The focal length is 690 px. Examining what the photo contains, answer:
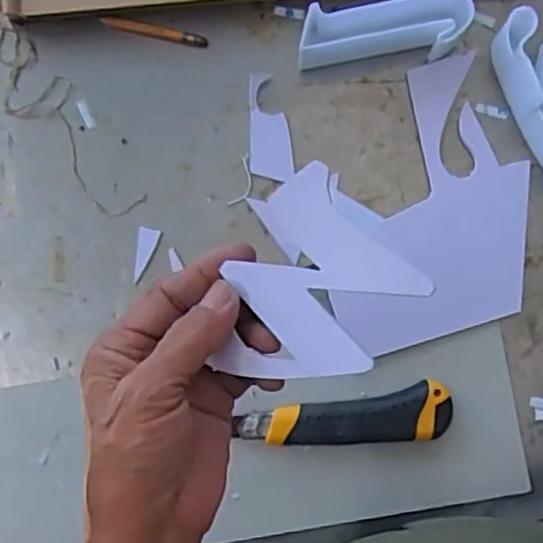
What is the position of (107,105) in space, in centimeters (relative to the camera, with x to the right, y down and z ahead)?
(-13.0, -13.2, 55.5)

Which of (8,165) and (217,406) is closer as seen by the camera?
(217,406)

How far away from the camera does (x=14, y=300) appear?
0.547 m

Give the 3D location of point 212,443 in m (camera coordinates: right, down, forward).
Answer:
(-0.028, 0.083, 0.337)

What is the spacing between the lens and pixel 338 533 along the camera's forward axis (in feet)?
1.735

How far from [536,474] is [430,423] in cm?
9.2

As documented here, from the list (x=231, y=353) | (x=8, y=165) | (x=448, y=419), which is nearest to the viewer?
(x=231, y=353)

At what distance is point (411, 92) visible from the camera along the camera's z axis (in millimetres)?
544

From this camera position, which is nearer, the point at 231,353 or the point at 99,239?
the point at 231,353

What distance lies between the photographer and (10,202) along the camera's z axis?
55.4cm

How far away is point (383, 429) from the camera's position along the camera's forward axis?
50.0cm

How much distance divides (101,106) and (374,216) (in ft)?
0.763

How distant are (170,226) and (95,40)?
0.162 m

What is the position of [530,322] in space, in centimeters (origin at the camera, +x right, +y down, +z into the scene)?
(19.7, 3.9, 52.4)

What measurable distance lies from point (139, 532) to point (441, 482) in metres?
0.291

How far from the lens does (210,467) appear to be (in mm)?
331

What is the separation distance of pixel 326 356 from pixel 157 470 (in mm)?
88

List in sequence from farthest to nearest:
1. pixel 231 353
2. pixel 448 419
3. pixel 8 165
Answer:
pixel 8 165
pixel 448 419
pixel 231 353

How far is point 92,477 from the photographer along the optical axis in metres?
0.301

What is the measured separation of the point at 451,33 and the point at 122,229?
0.289 meters

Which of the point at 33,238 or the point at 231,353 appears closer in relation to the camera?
the point at 231,353

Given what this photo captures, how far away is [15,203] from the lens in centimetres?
55.4

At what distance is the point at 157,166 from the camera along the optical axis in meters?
0.553
